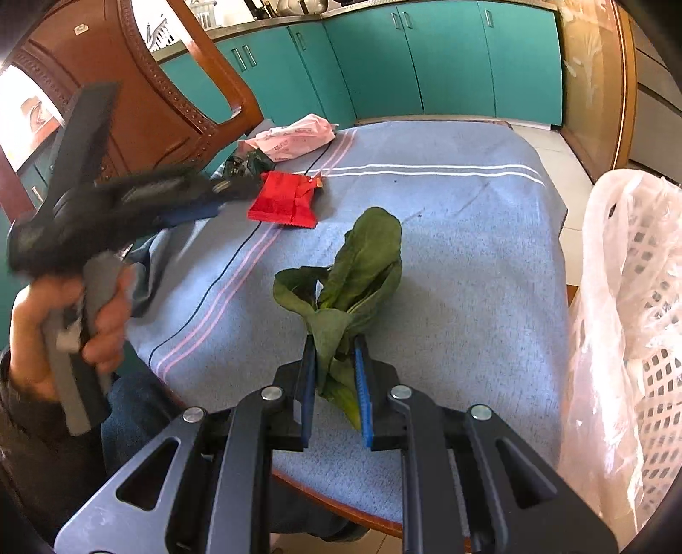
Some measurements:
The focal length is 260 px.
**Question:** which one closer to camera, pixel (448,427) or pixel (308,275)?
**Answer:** pixel (448,427)

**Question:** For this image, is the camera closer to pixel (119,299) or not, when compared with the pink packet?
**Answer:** yes

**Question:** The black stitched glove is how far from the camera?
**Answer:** not in view

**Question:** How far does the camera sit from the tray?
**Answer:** no tray in this image

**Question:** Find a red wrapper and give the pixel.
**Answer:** (284,200)

